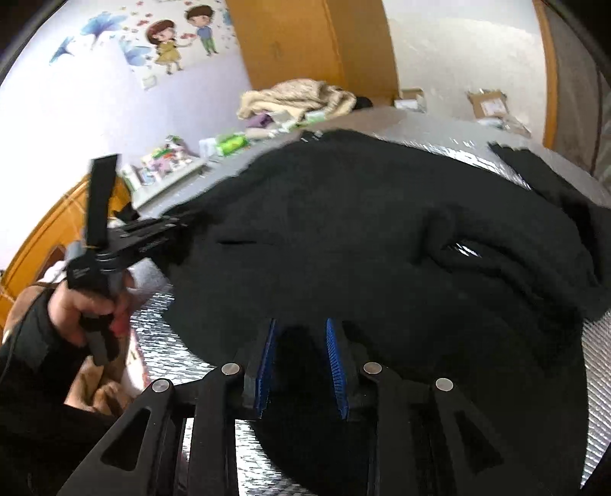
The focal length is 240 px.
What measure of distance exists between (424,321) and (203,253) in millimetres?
191

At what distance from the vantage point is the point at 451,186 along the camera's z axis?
19.2 cm

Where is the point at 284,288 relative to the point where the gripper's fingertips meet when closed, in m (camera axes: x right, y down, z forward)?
(-0.015, -0.017, 0.031)

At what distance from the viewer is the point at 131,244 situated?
0.159m

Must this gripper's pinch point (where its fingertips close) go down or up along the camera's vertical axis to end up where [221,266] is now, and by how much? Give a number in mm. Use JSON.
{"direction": "up", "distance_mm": 31}

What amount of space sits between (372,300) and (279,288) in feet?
0.205

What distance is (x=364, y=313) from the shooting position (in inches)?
5.33

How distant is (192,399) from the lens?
6.4 centimetres

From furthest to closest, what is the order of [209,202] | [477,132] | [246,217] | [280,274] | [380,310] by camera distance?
[477,132], [209,202], [246,217], [280,274], [380,310]

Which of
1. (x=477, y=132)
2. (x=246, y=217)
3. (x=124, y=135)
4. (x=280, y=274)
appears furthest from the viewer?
(x=124, y=135)

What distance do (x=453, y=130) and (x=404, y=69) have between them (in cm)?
120.7

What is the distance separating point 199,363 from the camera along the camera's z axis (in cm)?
13.4

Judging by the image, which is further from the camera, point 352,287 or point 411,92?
point 411,92

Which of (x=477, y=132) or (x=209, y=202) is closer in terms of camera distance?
(x=209, y=202)

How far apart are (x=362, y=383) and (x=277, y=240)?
143 mm

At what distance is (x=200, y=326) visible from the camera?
0.149 m

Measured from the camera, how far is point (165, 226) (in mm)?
207

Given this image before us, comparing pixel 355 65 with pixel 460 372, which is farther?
pixel 355 65

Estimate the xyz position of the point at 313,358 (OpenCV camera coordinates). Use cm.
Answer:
(0.5, 5.5, 12.4)

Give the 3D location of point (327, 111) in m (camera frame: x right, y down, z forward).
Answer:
(0.086, -0.567, 0.764)

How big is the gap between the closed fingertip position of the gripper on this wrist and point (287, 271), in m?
0.051

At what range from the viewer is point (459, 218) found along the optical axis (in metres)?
0.157

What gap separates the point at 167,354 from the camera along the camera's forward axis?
0.466ft

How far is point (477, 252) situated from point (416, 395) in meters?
0.129

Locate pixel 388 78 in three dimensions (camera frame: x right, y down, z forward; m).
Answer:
(0.503, -1.097, 1.033)

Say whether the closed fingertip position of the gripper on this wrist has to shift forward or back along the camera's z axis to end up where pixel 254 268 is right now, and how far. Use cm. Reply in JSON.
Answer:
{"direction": "forward", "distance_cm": 4.8}
